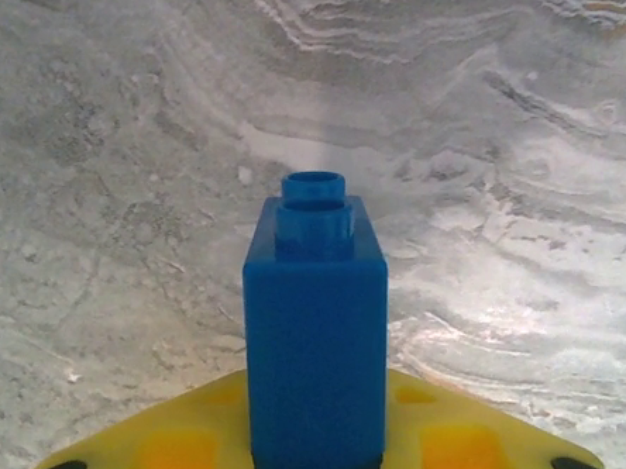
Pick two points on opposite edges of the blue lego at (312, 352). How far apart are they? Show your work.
Physical size ≈ 1.6 cm
Edge pixels: (247, 352), (385, 352)
Size in the image = 385 - 247 = 138 px
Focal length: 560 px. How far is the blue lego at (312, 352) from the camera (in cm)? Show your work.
Distance = focal length × physical size / size in the image = 560 × 1.6 / 138 = 6.5 cm
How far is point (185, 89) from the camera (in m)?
0.089
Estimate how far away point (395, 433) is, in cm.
6.9
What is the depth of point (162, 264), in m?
0.094
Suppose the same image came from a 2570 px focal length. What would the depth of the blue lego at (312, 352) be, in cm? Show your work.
Distance = focal length × physical size / size in the image = 2570 × 1.6 / 138 = 29.8 cm
